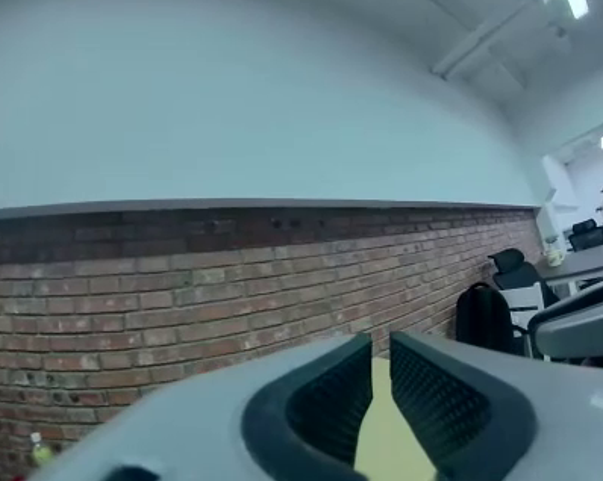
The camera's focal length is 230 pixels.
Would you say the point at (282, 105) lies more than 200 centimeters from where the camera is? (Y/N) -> N
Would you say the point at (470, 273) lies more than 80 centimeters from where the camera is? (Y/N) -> Y
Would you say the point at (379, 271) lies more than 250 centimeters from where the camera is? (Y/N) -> N
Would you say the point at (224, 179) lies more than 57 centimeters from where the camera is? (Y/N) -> Y
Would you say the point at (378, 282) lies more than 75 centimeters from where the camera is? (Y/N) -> Y
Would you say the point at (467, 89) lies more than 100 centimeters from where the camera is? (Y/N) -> Y
